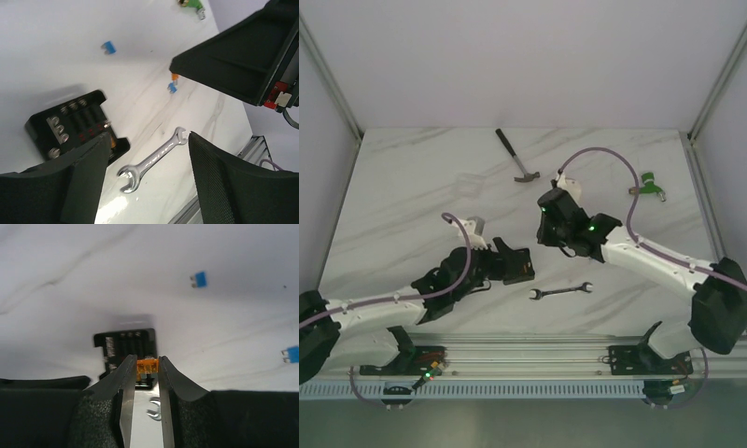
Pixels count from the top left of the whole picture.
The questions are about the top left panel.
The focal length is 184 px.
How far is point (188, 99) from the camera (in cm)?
40.1
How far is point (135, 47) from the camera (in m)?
0.329
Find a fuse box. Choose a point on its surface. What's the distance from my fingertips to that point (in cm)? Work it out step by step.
Where the fingertips would meet: at (141, 134), depth ≈ 15.0 cm
Fuse box: at (70, 125), depth ≈ 19.7 cm
Ahead = object depth − fingertip depth = 19.7 − 15.0 = 4.7 cm
Right of the fingertips ≈ -7.9 cm
Down from the fingertips ≈ -0.4 cm
Straight-line distance = √(ahead² + right² + down²) = √(4.7² + (-7.9)² + (-0.4)²) = 9.2 cm
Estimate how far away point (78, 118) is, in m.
0.206
